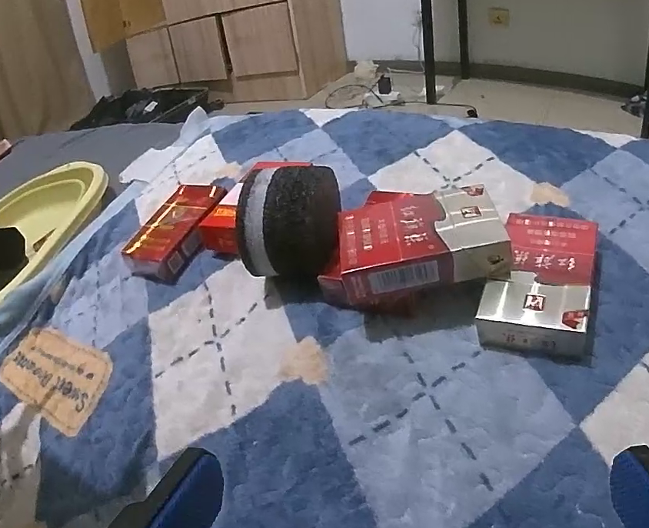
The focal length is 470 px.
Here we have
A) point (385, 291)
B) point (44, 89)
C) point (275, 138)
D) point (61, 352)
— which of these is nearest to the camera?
point (385, 291)

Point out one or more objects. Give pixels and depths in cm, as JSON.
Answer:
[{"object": "cushion", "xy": [291, 231], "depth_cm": 26.4}, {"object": "leaning red box", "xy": [418, 250], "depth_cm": 23.2}, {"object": "silver-fronted box", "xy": [543, 289], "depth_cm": 22.1}]

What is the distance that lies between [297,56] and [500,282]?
1.90 metres

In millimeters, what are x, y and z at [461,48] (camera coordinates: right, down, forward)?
(565, -973, 1893)

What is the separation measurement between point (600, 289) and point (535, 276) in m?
0.05

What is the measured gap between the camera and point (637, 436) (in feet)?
0.55

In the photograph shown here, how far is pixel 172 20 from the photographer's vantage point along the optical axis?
202.5 centimetres

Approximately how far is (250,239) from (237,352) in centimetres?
6.8

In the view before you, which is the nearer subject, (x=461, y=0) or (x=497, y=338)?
(x=497, y=338)

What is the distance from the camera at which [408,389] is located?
0.22 m

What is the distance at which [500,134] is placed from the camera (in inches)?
15.33

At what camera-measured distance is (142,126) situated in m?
0.66

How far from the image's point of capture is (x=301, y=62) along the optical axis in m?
1.93

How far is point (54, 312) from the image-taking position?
37.4 cm

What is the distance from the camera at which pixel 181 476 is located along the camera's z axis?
0.09 m

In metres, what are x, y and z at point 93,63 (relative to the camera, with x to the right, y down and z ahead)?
(-1.314, -1.109, 2.227)

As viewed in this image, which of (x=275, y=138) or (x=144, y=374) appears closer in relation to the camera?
(x=144, y=374)

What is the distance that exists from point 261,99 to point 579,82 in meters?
1.42
